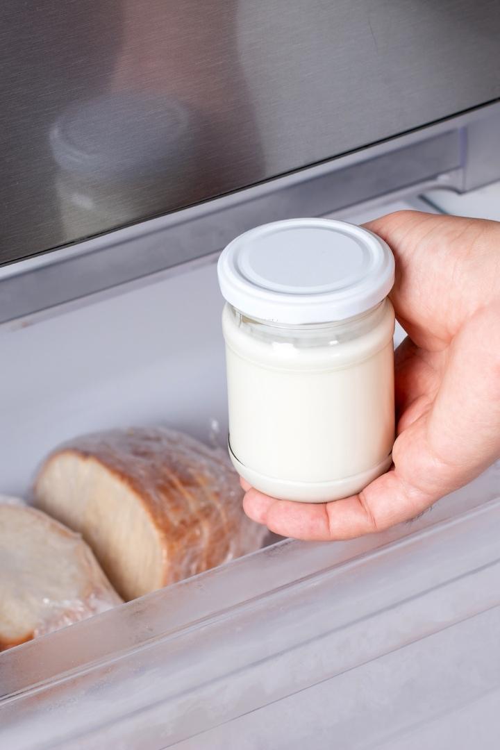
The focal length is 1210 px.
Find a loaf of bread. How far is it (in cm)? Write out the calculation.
Pixel: (148, 504)
Opposite edges: (40, 470), (261, 540)
Size in pixels = √((261 - 40)² + (540 - 470)²) = 232 px
Physical size ≈ 10.5 cm
Depth = focal length × physical size / size in pixels = 1210 × 10.5 / 232 = 54.8 cm
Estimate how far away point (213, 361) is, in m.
0.62
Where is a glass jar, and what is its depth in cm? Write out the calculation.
Pixel: (308, 358)
Opposite edges: (305, 221), (312, 500)
Size in pixels = √((312 - 305)² + (500 - 221)²) = 279 px
Physical size ≈ 10.3 cm
Depth = focal length × physical size / size in pixels = 1210 × 10.3 / 279 = 44.7 cm
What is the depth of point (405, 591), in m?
0.45
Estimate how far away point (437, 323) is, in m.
0.51
